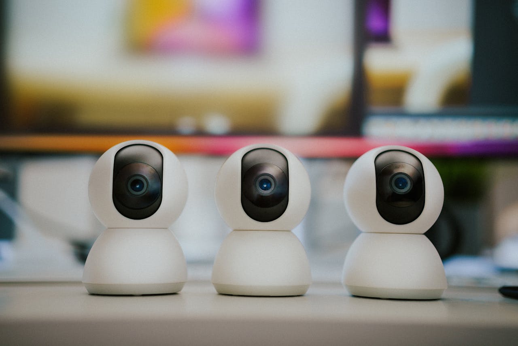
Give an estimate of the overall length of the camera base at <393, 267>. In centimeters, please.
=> 7.6
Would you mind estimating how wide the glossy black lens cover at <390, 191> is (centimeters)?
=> 3.7
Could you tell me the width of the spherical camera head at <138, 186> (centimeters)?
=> 7.6
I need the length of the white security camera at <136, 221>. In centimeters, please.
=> 11.7
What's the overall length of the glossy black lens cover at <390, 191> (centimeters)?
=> 5.7
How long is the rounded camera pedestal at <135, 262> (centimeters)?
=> 7.7
